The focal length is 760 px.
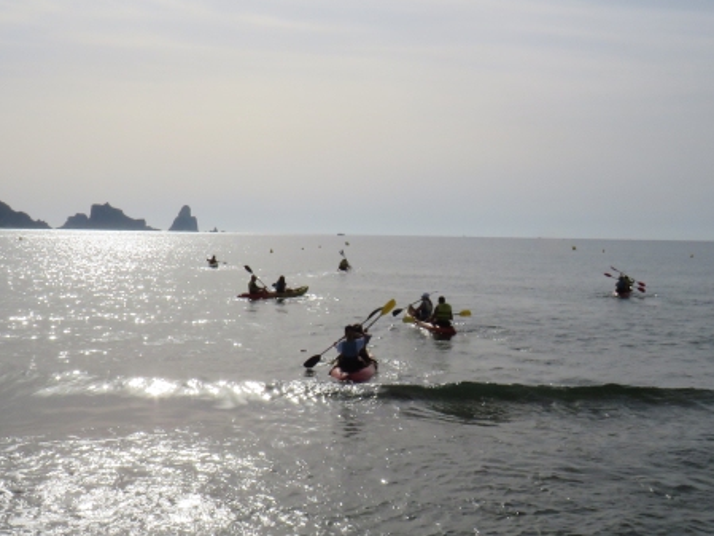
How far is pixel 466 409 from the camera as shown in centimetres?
2059

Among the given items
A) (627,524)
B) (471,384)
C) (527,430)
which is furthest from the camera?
(471,384)

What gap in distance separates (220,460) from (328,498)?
10.1ft

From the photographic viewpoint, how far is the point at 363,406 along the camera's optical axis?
2061 cm

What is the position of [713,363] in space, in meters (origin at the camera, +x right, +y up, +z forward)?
(13.27, -3.62, 28.99)

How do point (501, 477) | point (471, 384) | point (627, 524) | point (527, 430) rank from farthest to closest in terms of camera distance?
point (471, 384), point (527, 430), point (501, 477), point (627, 524)

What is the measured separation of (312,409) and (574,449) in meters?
6.84

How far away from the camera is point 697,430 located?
18.8 m

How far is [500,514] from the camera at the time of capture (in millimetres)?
12370

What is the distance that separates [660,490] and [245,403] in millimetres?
10888

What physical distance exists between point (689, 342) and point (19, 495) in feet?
99.2

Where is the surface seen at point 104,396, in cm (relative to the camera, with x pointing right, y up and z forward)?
(-706, -361, 2074)

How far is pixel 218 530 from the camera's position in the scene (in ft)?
37.3

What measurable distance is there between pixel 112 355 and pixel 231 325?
35.3ft

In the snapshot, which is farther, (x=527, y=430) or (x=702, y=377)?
(x=702, y=377)

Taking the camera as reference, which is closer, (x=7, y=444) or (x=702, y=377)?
(x=7, y=444)

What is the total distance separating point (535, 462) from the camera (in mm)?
15671

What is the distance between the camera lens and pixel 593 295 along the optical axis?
205ft

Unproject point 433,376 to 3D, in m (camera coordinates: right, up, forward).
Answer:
(2.50, -3.62, 25.20)

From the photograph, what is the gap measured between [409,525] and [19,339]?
24.4 metres

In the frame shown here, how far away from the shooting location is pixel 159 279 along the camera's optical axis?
7685 cm

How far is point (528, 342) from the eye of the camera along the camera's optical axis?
33902mm

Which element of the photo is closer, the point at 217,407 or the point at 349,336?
the point at 217,407
